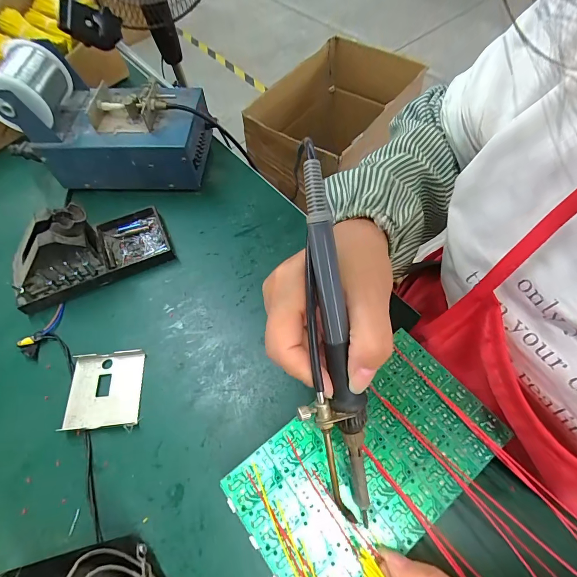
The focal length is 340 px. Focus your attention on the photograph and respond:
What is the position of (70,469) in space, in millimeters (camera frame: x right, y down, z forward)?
(-186, 154, 292)

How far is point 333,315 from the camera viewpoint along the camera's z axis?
0.18 meters

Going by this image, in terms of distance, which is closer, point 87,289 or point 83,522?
point 83,522

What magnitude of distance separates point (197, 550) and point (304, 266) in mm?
234

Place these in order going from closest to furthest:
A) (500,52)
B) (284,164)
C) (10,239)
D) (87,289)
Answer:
(500,52)
(87,289)
(10,239)
(284,164)

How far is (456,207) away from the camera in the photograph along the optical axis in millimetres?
253

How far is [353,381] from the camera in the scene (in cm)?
18.3

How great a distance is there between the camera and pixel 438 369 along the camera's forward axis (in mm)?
261

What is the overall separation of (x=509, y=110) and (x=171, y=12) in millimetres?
1251

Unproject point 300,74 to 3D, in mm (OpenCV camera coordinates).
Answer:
(31, -572, 920)

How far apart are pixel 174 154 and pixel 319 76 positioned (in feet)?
2.48

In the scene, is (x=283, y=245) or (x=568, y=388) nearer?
(x=568, y=388)

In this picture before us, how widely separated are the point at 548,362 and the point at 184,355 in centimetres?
29.4

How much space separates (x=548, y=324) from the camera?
21.6cm

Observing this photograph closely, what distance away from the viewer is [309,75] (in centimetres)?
94.6

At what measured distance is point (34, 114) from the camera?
0.38m

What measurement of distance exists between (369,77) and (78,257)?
3.582 feet

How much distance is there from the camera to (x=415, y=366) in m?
0.26

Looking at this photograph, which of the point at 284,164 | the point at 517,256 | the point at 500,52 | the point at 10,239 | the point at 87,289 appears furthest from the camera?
the point at 284,164

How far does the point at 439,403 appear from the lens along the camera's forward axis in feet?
0.82

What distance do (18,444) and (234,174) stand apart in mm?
376

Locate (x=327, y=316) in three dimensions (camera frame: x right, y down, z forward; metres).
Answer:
(0.021, 0.015, 0.187)

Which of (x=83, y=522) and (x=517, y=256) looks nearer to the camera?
(x=517, y=256)
